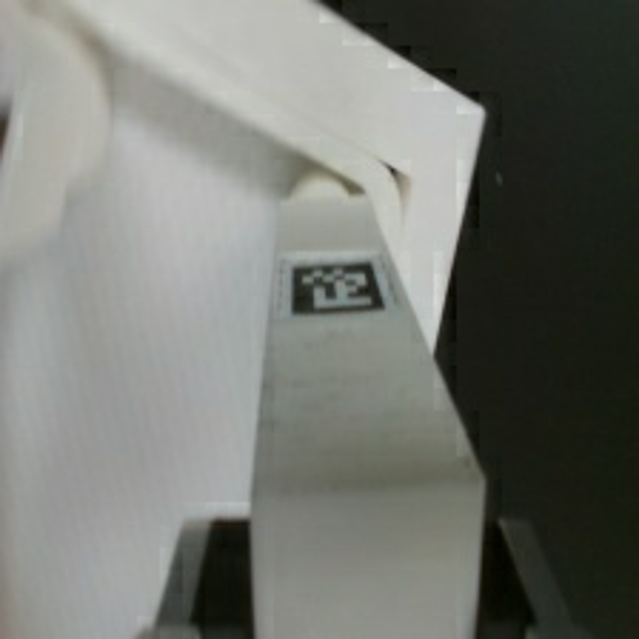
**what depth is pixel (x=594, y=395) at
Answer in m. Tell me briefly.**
About 0.213 m from the camera.

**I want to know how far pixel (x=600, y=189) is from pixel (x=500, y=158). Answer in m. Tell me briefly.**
0.047 m or so.

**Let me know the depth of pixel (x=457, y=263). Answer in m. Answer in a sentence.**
It's roughly 0.199 m from the lens.

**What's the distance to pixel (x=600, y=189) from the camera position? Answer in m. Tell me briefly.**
Maybe 0.198 m.

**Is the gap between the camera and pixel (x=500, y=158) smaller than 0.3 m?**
yes

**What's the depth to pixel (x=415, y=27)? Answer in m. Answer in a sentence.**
It's 0.183 m away.

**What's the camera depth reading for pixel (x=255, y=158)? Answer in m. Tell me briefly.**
Estimated at 0.185 m.

